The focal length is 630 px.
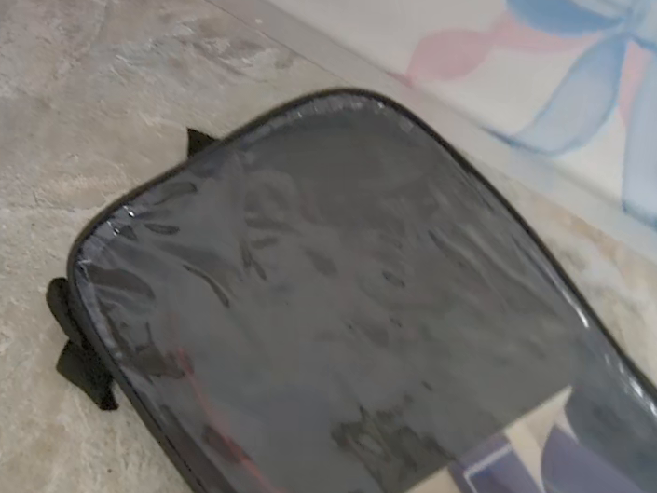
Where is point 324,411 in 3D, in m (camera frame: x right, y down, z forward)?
(-0.001, 0.057, 0.224)

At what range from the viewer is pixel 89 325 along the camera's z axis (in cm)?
22.0

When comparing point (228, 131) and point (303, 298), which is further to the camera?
point (228, 131)

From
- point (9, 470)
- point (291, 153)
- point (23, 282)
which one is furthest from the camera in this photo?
point (291, 153)

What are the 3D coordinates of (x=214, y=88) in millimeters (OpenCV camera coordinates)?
(-51, -64, 306)

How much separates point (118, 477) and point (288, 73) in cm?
19.4

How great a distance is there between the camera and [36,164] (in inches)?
10.50

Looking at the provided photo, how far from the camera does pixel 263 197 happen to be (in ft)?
0.873

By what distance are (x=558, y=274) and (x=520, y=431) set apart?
7.2 centimetres

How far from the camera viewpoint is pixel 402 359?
0.242 m

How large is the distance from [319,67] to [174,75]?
69 millimetres

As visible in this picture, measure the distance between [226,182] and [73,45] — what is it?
101 millimetres

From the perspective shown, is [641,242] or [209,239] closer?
[209,239]

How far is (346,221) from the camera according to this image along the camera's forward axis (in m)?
0.271

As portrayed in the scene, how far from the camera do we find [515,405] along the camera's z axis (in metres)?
0.240

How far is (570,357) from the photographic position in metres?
0.257

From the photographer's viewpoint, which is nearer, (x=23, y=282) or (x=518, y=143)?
(x=23, y=282)

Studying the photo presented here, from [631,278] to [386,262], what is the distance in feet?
0.394

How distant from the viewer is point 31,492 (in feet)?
0.648

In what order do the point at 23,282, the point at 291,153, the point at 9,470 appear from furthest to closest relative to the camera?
the point at 291,153 → the point at 23,282 → the point at 9,470

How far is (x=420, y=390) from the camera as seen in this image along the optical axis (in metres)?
0.236

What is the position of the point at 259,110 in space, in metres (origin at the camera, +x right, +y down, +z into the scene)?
(-0.031, -0.055, 0.302)

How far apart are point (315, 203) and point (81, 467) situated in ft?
0.436
